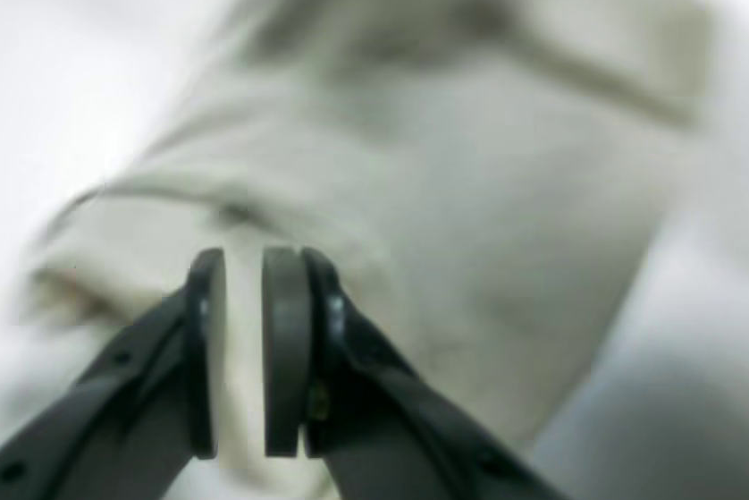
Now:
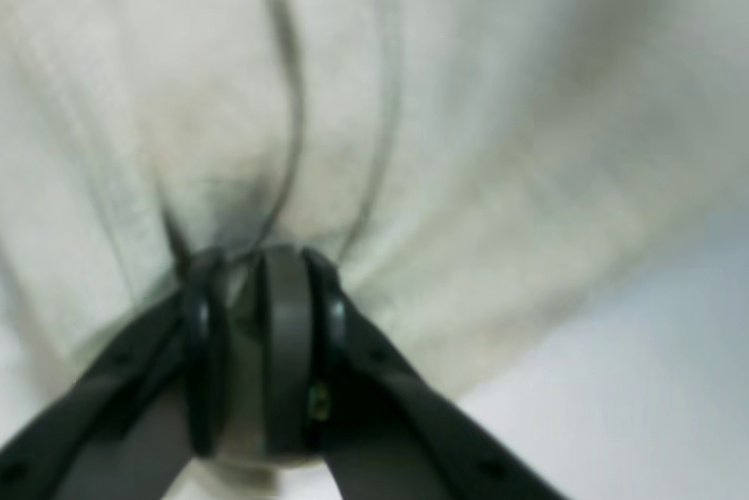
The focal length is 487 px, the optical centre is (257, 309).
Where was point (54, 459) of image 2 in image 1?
on the gripper
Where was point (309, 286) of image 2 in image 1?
on the gripper
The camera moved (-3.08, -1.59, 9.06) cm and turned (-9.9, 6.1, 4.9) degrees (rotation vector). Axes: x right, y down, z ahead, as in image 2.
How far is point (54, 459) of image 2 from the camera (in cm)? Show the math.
In image 1: it moves with the camera, so can't triangulate
Depth by eye ~ 6.2 cm
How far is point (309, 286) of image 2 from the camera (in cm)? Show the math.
In image 1: it moves with the camera, so can't triangulate
Depth by eye ~ 9.6 cm
